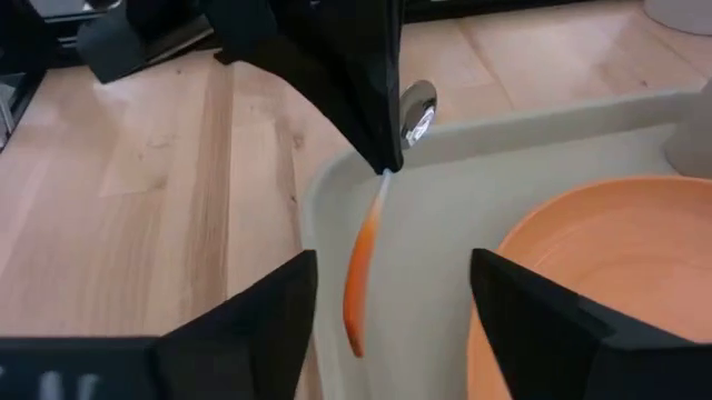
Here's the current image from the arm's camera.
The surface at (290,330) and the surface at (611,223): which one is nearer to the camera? the surface at (290,330)
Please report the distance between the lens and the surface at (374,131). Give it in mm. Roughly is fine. 151 mm
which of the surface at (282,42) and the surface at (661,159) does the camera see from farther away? the surface at (661,159)
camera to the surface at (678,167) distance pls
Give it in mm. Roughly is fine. 247 mm
